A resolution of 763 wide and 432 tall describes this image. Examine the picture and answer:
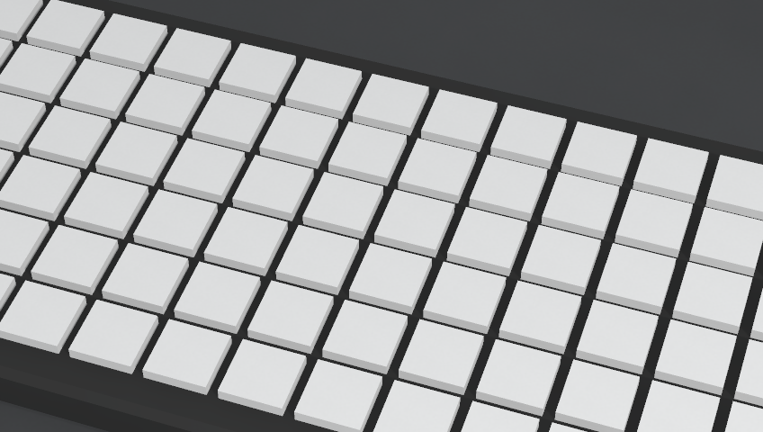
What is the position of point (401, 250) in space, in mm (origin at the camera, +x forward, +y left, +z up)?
(469, -5, -9)

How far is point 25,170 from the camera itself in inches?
19.03

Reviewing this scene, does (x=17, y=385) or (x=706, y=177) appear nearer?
(x=17, y=385)

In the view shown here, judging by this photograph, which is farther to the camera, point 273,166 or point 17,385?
point 273,166

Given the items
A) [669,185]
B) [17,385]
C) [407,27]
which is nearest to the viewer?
[17,385]

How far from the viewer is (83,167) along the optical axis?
1.601 feet

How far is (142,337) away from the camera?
447 mm

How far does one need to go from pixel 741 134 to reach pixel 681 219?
0.177ft

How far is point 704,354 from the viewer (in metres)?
0.443

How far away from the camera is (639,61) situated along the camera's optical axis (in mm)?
533

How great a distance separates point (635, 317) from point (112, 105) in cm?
15.0

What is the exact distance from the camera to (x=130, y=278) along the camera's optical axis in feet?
1.507

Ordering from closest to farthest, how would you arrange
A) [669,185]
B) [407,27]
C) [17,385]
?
[17,385]
[669,185]
[407,27]

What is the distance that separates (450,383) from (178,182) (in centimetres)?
9.3

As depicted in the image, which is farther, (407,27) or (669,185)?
(407,27)

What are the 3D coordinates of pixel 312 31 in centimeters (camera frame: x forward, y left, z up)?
(54.3, 2.0, 5.3)

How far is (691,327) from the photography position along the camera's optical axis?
44.9 cm

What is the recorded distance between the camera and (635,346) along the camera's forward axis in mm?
445

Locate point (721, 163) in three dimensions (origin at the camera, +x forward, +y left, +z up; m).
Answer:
(0.484, -0.087, 0.014)

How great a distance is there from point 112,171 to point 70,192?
12 mm

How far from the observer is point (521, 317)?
0.451 m

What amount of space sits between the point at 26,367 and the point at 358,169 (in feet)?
0.325

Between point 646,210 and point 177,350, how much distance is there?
4.84 inches
